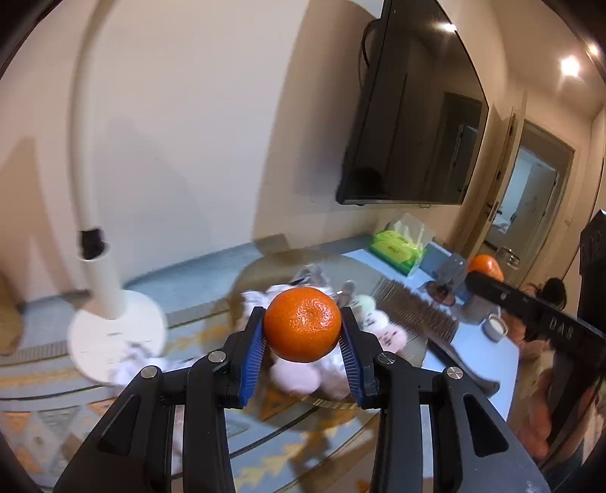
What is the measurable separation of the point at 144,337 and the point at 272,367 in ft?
0.562

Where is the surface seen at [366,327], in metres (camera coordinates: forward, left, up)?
(0.283, -0.086, -0.095)

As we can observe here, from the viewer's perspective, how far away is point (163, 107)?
0.709 ft

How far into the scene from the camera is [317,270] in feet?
1.144

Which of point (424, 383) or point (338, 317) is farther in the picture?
point (338, 317)

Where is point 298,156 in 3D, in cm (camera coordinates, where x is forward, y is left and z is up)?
(39.6, 0.3, 17.5)

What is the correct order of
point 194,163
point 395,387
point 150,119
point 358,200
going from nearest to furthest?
point 395,387 → point 150,119 → point 194,163 → point 358,200

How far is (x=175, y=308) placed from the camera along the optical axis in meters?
0.308

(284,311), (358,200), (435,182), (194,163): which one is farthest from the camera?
(435,182)

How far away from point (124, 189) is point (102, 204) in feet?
0.132

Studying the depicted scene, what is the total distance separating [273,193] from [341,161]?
6.76 inches

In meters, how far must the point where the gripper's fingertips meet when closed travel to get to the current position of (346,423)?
0.198

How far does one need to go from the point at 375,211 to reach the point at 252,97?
0.493 m

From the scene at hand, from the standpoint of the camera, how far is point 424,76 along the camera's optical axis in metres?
0.320

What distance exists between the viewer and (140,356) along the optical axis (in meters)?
0.173

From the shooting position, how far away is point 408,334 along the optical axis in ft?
0.980

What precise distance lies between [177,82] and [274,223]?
309 millimetres

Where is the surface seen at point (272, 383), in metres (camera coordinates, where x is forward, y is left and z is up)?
(0.252, 0.034, -0.159)

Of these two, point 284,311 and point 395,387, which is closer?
point 395,387

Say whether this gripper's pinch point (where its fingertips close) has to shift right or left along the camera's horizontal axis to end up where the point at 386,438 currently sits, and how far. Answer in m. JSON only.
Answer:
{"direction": "right", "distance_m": 0.023}

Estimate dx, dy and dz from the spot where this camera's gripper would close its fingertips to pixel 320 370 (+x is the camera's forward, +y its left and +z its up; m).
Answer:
(0.099, -0.023, -0.091)

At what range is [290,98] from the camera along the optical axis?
31.7cm

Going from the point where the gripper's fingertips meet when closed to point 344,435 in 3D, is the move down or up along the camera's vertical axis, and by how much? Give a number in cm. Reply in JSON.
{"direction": "down", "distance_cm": 17.6}

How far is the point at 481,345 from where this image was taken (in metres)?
0.368

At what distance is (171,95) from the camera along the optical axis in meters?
0.213

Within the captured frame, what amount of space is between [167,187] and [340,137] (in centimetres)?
33.6
